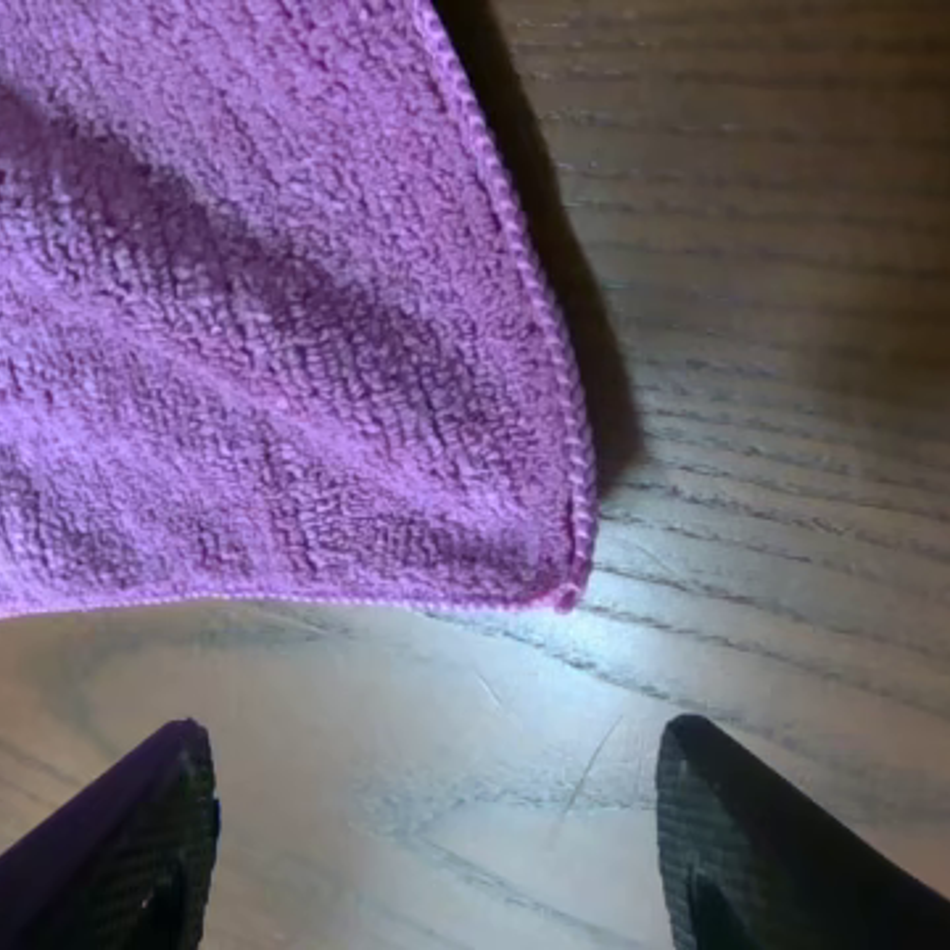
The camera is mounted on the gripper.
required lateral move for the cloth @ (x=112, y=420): left
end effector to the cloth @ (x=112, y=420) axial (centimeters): 8.6
